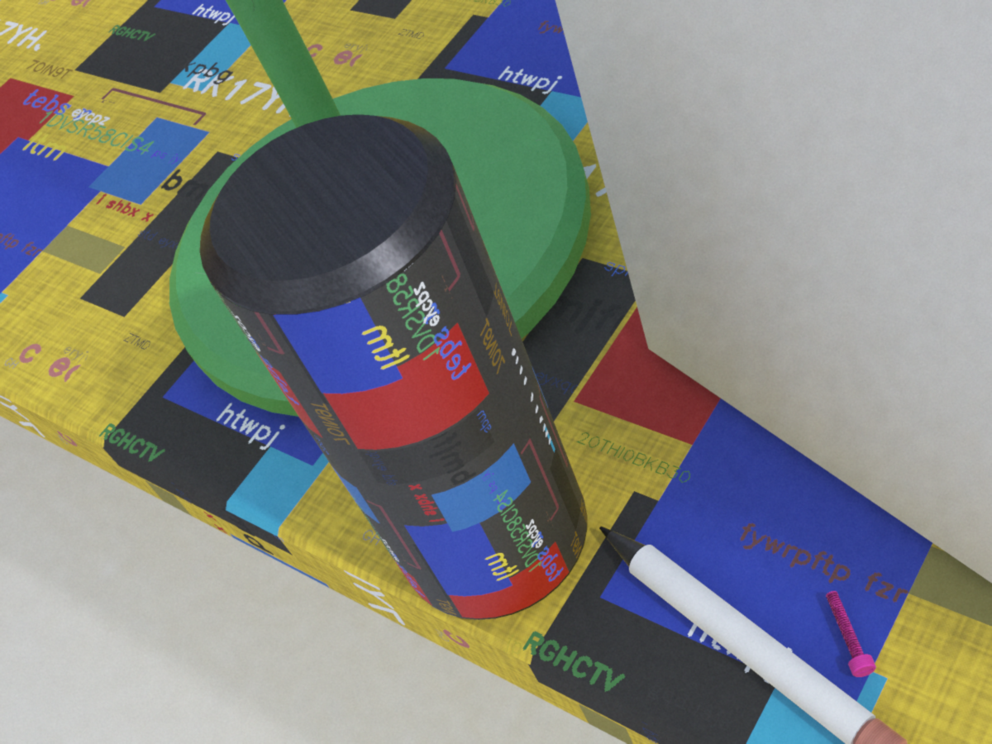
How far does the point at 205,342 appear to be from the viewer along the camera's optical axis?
39.0 centimetres

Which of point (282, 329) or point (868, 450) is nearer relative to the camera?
point (282, 329)

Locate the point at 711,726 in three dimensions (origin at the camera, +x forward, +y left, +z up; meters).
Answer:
(0.289, -0.051, -0.084)

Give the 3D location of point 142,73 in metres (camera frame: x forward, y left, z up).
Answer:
(0.531, 0.154, 0.130)

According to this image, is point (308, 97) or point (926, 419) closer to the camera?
point (926, 419)

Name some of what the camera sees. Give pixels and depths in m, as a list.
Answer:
- pen (753,646): 0.289 m

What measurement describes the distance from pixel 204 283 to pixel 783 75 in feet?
0.789

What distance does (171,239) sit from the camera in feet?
1.495

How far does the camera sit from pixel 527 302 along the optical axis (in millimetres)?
369

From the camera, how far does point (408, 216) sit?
0.738ft

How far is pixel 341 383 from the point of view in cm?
24.0

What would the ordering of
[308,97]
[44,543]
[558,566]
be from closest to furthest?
[558,566]
[308,97]
[44,543]

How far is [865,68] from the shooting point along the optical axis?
0.664 feet

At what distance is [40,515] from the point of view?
1.426 meters

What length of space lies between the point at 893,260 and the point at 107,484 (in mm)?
1316

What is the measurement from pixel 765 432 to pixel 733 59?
0.437ft

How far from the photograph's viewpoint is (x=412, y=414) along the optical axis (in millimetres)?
249
